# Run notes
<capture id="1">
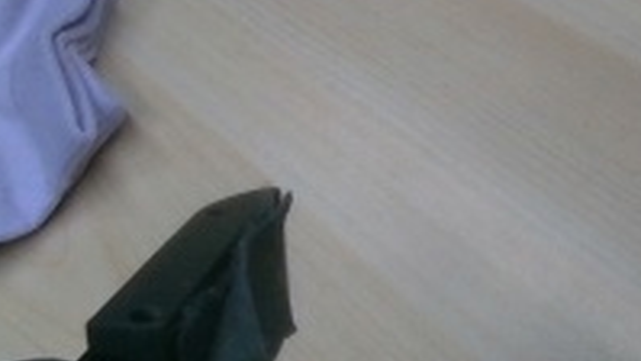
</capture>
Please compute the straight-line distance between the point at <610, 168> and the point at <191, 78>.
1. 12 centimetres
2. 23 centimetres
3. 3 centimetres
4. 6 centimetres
1
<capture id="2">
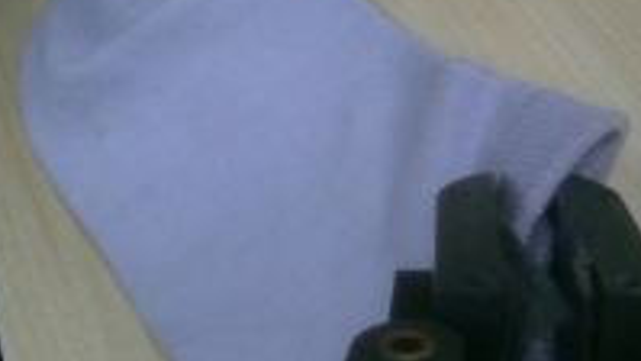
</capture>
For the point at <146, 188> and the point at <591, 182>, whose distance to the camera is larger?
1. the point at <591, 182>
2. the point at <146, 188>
2
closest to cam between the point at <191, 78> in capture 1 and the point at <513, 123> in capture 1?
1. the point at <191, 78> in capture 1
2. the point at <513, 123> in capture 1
2
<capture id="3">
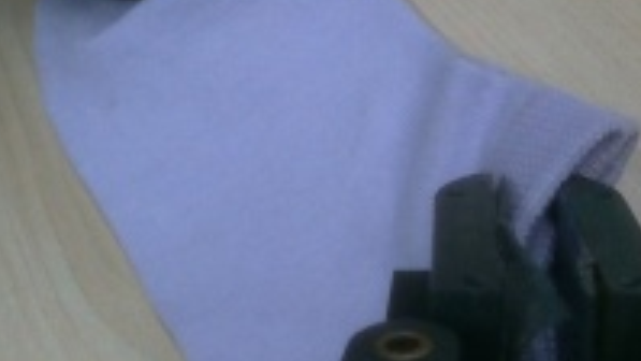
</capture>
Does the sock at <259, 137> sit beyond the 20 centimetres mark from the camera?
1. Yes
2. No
2
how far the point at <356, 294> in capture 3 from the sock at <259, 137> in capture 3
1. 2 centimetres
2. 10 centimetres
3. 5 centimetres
3
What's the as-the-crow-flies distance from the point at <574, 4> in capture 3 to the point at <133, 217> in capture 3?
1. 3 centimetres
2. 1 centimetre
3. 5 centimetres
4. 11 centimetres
4
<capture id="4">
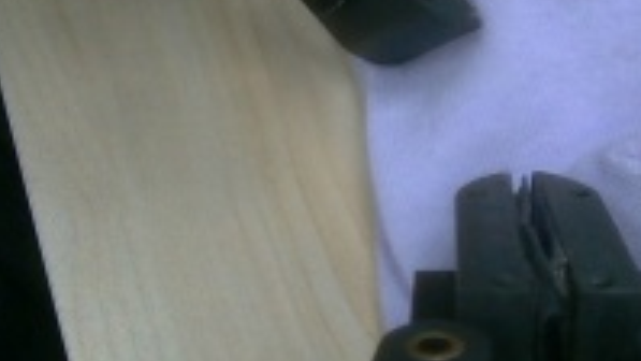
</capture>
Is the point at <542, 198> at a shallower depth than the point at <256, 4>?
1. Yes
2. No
1
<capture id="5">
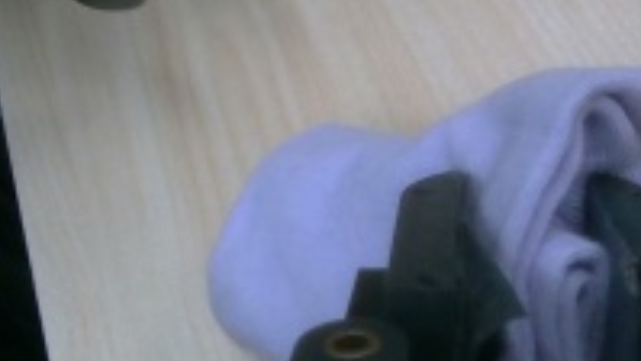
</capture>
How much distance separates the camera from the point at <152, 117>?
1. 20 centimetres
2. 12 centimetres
1
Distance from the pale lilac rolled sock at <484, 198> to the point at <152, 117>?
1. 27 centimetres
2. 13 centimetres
2
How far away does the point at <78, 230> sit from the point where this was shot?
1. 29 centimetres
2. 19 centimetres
2
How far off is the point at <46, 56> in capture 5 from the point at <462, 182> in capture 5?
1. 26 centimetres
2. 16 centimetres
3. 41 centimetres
2
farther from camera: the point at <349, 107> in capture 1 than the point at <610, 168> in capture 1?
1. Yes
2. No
1
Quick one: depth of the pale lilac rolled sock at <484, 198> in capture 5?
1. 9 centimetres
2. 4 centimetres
1
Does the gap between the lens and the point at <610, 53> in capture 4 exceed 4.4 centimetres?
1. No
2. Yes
2
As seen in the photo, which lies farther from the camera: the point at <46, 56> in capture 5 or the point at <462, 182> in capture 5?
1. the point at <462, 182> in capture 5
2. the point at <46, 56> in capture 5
2
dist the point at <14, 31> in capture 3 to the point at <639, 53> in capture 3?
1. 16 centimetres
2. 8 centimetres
1
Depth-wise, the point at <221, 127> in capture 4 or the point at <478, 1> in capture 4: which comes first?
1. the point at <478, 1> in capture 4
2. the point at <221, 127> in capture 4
1
